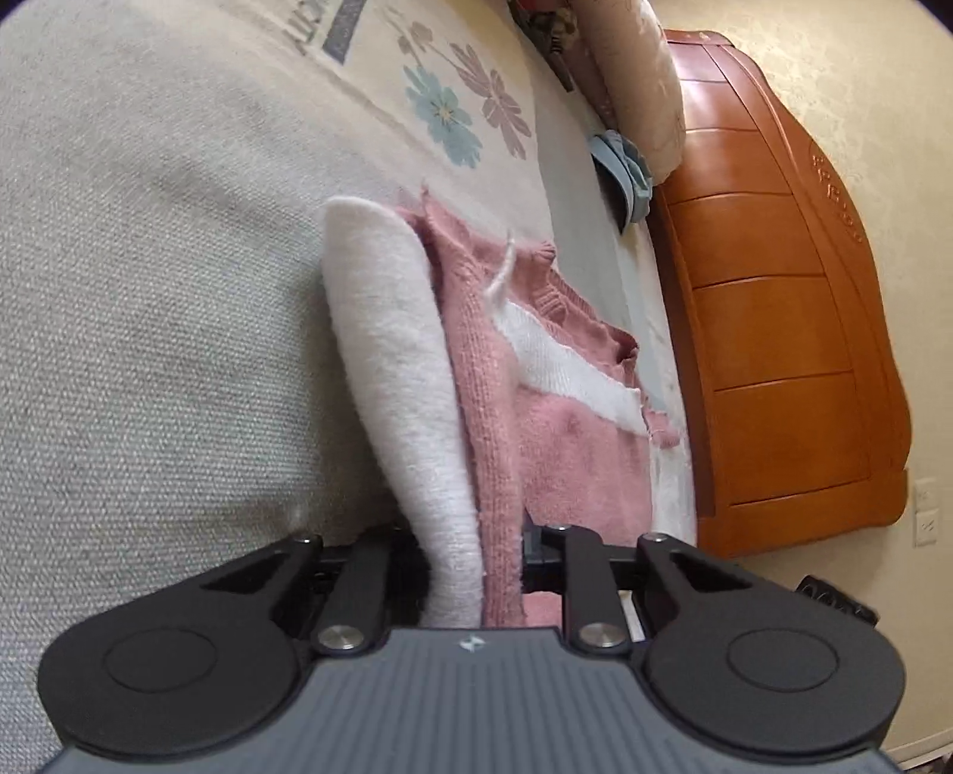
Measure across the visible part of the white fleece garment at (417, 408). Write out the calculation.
Actual size ~ 2.4 cm
Endpoints: (362, 421), (456, 400)
Size in the image = sqrt((456 - 362)**2 + (421 - 400)**2) = 96 px
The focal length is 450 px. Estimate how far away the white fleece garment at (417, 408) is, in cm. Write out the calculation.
Distance = focal length * actual size / size in the image = 450 * 2.4 / 96 = 11.2 cm
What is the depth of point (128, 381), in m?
0.07
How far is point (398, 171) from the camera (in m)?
0.16
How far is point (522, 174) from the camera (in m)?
0.29
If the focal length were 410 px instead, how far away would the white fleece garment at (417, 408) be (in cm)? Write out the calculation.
Distance = focal length * actual size / size in the image = 410 * 2.4 / 96 = 10.2 cm
